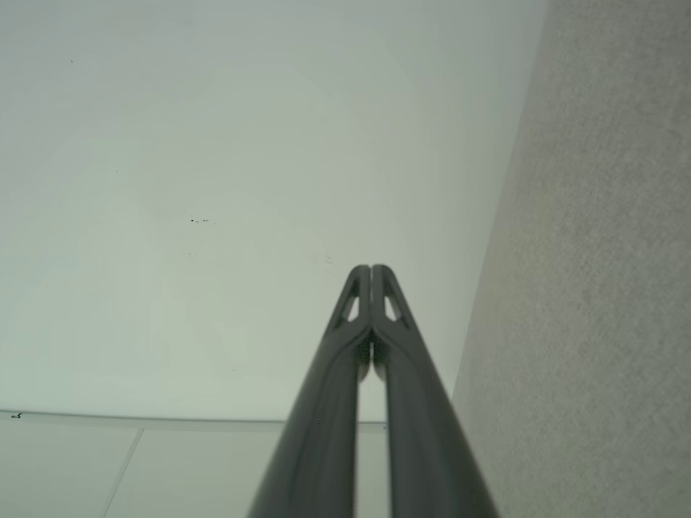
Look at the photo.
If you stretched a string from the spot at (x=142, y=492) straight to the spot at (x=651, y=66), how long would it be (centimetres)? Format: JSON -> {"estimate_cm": 105.9}
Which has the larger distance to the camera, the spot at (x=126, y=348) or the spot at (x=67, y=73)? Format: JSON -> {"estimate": "spot at (x=126, y=348)"}
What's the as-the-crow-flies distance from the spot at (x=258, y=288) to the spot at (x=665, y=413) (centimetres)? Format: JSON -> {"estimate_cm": 68.1}
